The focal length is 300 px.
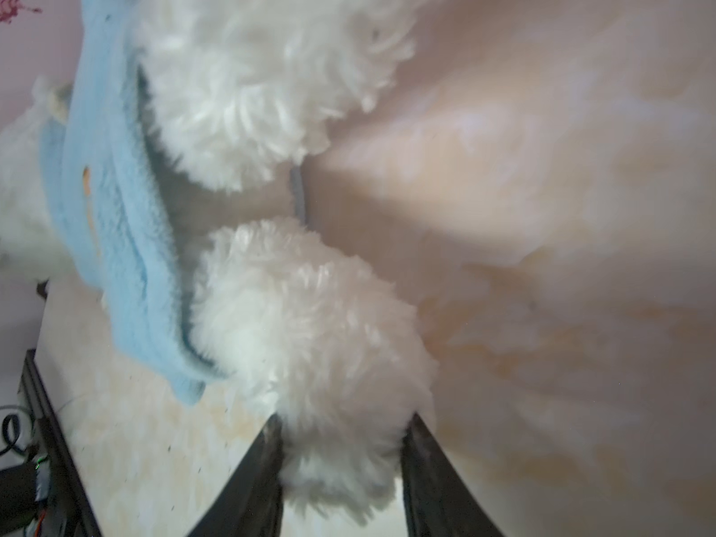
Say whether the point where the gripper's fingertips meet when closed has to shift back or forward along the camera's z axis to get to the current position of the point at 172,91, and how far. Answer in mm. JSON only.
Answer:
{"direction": "back", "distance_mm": 19}

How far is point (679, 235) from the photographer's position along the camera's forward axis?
86 mm

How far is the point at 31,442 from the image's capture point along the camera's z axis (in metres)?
0.387

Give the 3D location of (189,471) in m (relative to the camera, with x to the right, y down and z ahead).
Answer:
(-0.114, 0.128, 0.202)

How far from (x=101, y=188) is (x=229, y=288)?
0.058 meters

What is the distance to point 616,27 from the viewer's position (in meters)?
0.097

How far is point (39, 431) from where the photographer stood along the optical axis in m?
0.378

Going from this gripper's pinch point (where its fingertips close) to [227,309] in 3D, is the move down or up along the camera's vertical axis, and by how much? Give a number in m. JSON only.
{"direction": "up", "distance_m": 0.034}

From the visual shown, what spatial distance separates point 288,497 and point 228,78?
101mm

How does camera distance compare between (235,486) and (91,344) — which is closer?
(235,486)

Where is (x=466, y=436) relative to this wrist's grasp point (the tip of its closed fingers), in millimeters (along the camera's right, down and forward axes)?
(44, 9, 15)

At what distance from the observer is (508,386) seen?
10.6 centimetres

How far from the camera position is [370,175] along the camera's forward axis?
141 mm

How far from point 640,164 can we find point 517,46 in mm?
57

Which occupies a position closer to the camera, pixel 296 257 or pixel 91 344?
pixel 296 257

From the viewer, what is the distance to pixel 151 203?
0.088 m

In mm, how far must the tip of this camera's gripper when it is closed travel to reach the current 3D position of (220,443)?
133

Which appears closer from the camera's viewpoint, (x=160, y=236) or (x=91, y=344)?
(x=160, y=236)

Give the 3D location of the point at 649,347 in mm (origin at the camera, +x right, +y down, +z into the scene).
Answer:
(79, 20, 88)

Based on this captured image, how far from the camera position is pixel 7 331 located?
19.94 inches

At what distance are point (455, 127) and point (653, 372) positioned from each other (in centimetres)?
9.5

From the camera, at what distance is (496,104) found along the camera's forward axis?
0.371 feet

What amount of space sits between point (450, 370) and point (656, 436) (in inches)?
2.11

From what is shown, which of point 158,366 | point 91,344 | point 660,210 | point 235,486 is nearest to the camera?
point 235,486

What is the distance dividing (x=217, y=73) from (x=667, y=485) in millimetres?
150

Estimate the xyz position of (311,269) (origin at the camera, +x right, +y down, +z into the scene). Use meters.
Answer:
(-0.015, 0.000, 0.093)

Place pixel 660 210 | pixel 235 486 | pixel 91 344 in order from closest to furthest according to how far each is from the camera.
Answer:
1. pixel 235 486
2. pixel 660 210
3. pixel 91 344
